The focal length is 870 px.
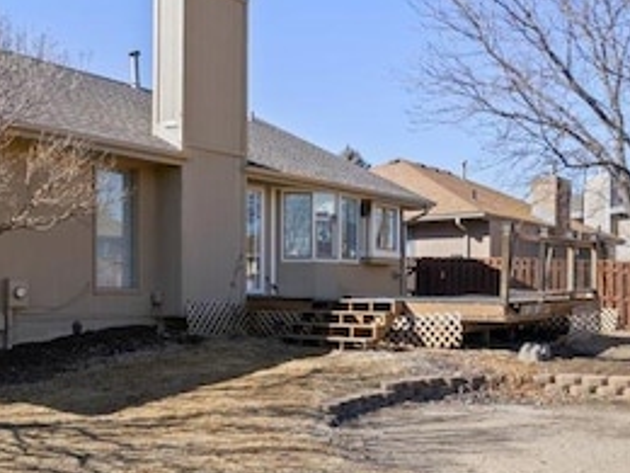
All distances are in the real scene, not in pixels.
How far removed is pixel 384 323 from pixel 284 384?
12.3 ft

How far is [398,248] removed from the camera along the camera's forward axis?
19175 mm

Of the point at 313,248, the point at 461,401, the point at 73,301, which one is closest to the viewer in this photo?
the point at 461,401

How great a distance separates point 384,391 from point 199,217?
5.14m

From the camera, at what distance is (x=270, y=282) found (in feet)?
50.4

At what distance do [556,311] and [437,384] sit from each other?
590cm

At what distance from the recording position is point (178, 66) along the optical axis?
13.0 m

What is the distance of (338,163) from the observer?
18.7 metres

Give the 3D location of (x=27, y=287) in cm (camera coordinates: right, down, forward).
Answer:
(-363, 64, 1072)

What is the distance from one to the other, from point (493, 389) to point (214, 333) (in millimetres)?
4601

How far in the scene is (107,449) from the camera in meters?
5.92

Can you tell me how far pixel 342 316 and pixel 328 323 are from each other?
0.78 ft

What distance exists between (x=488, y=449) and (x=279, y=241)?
9.33 m

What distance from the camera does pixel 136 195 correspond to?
41.3ft

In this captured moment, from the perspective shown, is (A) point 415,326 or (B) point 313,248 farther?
(B) point 313,248

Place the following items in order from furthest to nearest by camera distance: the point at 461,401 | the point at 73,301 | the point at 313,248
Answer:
the point at 313,248 → the point at 73,301 → the point at 461,401

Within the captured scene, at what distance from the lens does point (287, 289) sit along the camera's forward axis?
15.6 m

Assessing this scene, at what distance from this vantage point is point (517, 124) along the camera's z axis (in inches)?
937

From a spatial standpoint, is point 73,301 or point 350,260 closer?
point 73,301

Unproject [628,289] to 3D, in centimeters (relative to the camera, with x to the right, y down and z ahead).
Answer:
(740, 132, 2131)

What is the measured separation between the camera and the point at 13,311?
10538mm

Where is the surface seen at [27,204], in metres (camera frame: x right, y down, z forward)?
(-3.38, -0.36, 10.07)

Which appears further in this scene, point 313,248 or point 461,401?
point 313,248
